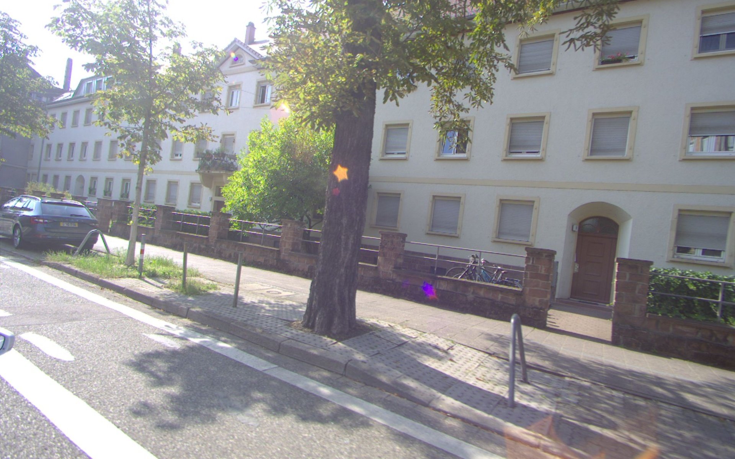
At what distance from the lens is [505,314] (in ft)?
26.6

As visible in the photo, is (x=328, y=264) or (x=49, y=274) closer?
(x=328, y=264)

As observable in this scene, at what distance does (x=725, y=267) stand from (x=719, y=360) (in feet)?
21.1

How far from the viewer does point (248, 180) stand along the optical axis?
14391mm

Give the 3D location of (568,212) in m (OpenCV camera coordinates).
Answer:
(6.87, -0.92, 13.05)

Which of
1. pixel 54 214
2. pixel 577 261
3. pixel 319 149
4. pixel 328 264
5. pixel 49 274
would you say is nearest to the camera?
pixel 328 264

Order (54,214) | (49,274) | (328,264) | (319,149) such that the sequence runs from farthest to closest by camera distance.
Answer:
(319,149) > (54,214) > (49,274) > (328,264)

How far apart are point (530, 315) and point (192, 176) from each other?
23161 mm

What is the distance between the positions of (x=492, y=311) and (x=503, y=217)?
6.93 meters

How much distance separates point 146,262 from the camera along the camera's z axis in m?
9.78

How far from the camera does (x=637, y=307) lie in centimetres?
700

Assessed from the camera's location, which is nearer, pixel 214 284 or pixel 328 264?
pixel 328 264

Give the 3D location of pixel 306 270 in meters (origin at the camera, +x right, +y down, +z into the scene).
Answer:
(-1.87, 0.87, 11.21)

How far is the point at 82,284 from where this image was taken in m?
7.34

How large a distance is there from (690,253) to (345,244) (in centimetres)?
1408

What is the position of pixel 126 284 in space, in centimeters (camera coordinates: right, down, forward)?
(-461, 83, 717)

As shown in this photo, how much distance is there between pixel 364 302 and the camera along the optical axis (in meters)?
8.37

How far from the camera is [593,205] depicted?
12774 millimetres

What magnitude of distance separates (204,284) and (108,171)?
29509mm

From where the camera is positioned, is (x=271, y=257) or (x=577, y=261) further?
(x=577, y=261)

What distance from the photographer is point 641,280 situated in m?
7.01

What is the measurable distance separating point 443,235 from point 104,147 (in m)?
30.8

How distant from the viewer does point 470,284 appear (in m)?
8.58
